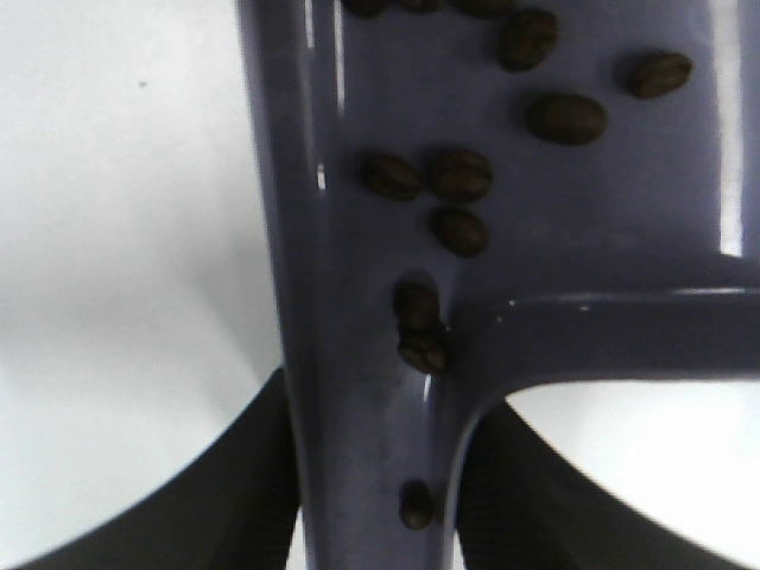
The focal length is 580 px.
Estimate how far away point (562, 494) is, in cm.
7.5
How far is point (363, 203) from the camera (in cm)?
10.0
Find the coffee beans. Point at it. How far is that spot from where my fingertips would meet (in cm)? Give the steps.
Where the fingertips would meet: at (377, 413), depth ≈ 12.1 cm
Coffee beans: at (457, 178), depth ≈ 9.5 cm
Forward = object depth − fingertip depth = 9.5 − 12.1 = -2.6 cm
Right of the fingertips ≈ 1.3 cm
Down from the fingertips ≈ -4.5 cm
Total distance = √(forward² + right² + down²) = √((-2.6)² + 1.3² + (-4.5)²) = 5.4 cm
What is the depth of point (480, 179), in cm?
9.5
